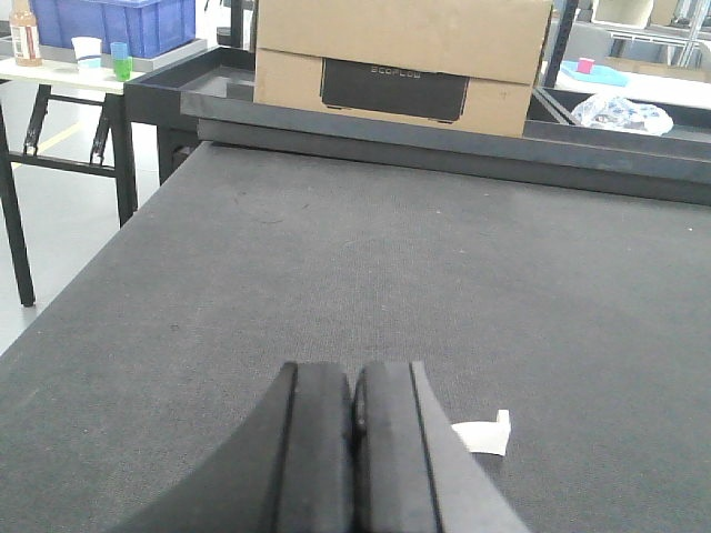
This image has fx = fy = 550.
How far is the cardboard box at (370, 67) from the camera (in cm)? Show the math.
Actual span ≈ 45.9 cm
Edge pixels: (257, 67), (536, 67)
Apparent span = 536 - 257 = 279 px
Depth = focal length · actual span / apparent span = 550 · 45.9 / 279 = 90.5 cm
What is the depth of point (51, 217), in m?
2.283
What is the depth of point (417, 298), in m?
0.611
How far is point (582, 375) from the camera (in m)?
0.524
